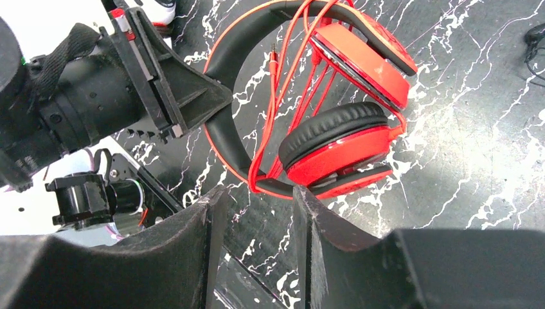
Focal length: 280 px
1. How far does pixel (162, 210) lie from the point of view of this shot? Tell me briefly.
The camera is separated from pixel (162, 210) by 48.5 cm.
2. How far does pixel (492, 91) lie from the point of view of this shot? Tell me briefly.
The camera is separated from pixel (492, 91) by 27.5 cm.
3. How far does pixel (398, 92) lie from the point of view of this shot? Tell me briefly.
The camera is separated from pixel (398, 92) by 17.7 cm.
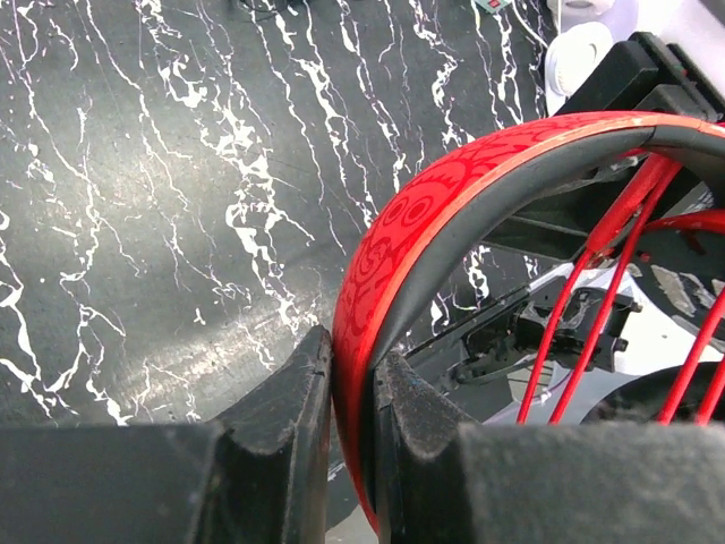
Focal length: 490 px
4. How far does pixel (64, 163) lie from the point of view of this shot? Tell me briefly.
The camera is separated from pixel (64, 163) by 38.5 cm.
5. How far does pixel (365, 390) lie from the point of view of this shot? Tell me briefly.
The camera is separated from pixel (365, 390) by 10.8 cm.
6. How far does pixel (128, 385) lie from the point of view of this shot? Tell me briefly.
The camera is separated from pixel (128, 385) by 40.7 cm.
